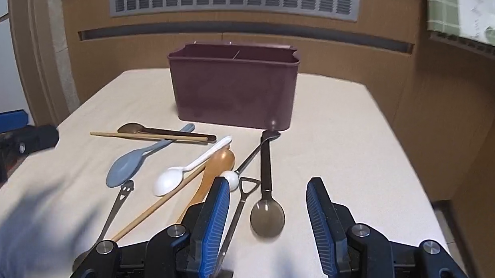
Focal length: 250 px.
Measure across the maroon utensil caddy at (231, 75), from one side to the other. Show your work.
Physical size: about 13.0 cm
Edges: (228, 125), (234, 43)
Size in the image = sqrt((234 - 228)^2 + (125 - 43)^2) = 82 px
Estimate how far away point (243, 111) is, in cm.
35.0
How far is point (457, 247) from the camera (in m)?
0.630
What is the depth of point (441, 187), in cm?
70.3
